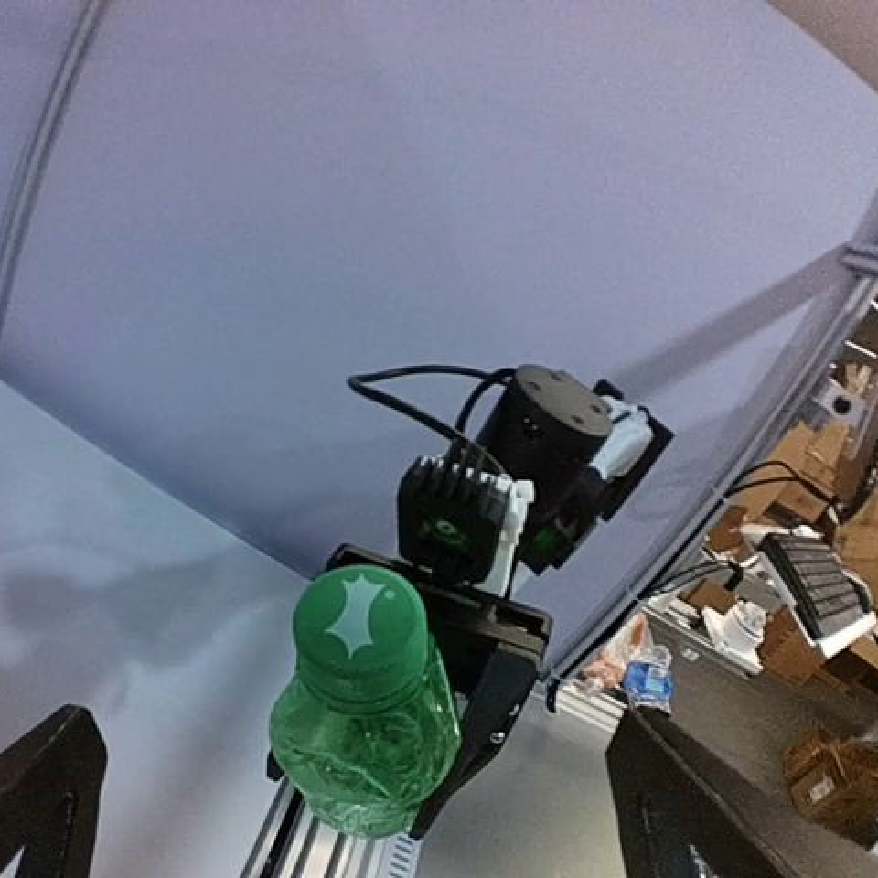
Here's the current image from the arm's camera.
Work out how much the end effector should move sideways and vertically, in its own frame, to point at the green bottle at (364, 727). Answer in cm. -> right 0.2, down 4.0
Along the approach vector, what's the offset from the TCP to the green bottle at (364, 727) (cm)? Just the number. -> 3.7
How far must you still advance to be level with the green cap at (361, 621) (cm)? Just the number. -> 3.7
